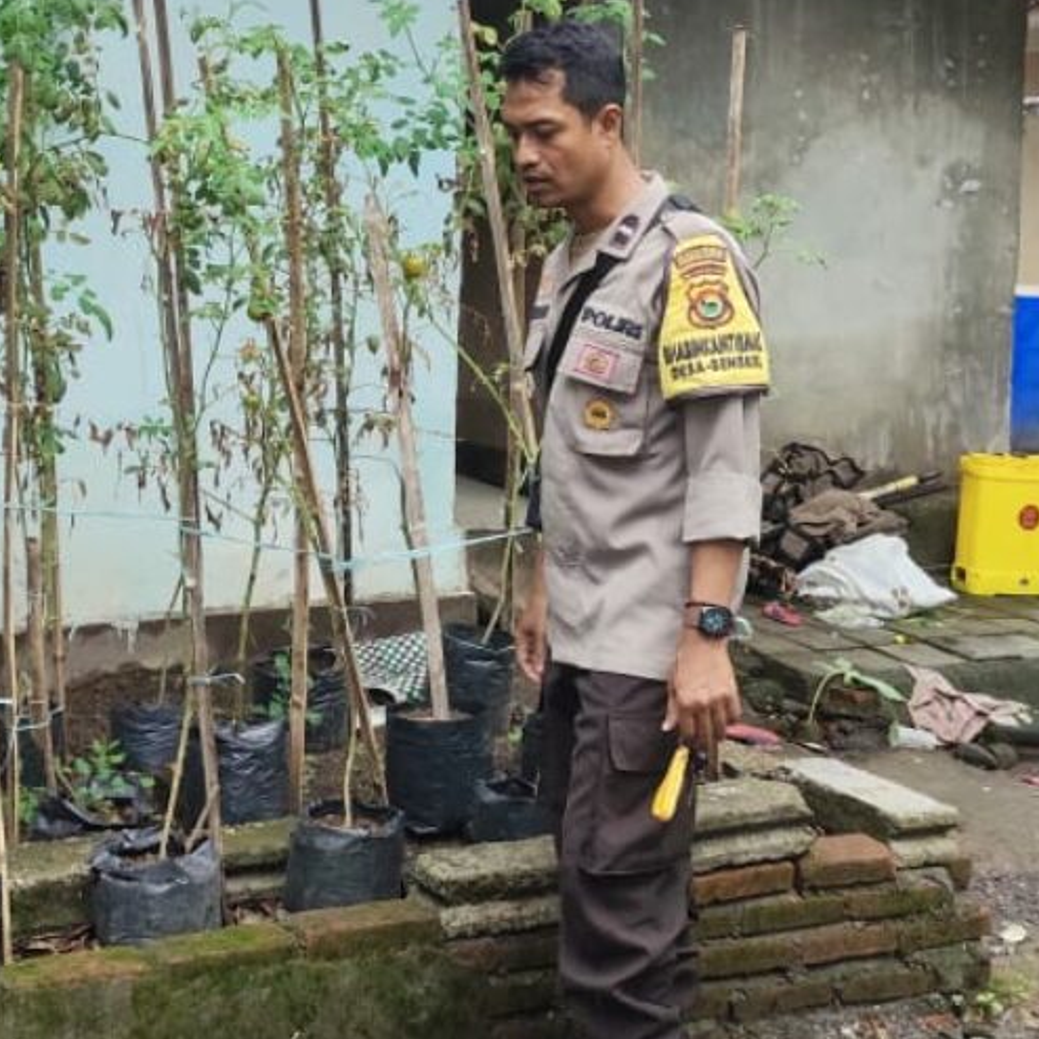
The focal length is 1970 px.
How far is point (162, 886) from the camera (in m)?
3.592
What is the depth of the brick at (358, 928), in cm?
358.8
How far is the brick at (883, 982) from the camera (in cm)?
402.0
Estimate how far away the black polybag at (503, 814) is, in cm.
406.6
